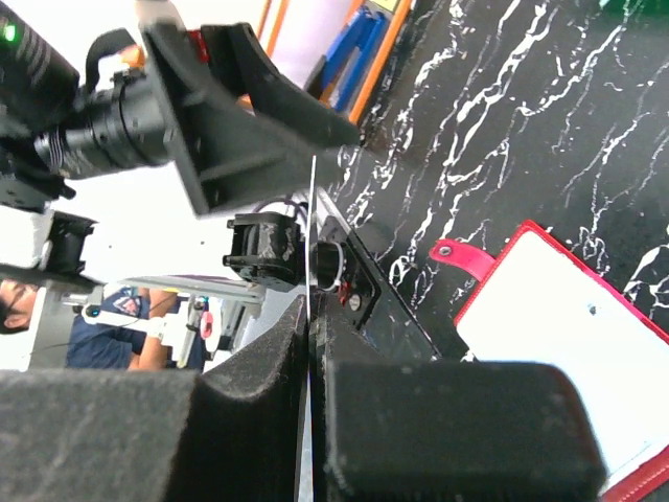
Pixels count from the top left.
Q1. Where's the red cover at x=651, y=475 relative to the claw, left or right? Tell me briefly.
A1. Should be right.

